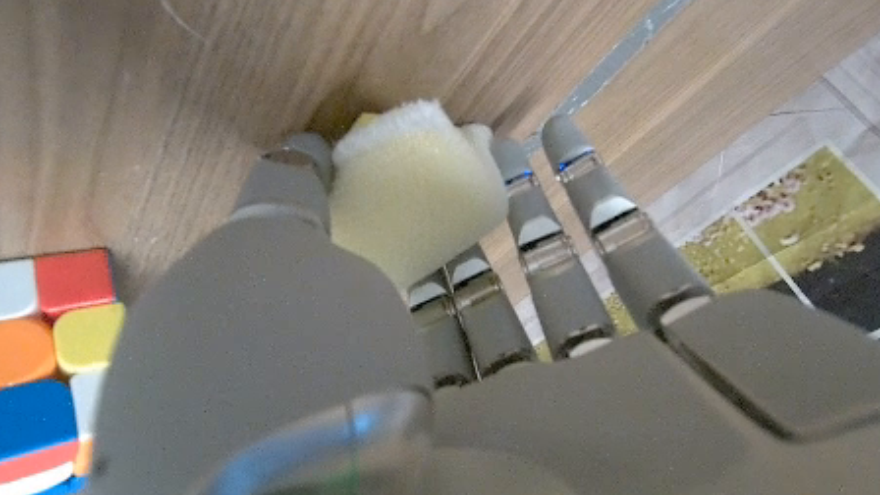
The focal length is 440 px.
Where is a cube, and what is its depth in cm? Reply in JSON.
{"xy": [73, 272], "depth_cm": 13.3}
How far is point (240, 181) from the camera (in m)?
0.145
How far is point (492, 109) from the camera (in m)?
0.175
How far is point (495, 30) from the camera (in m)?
0.141
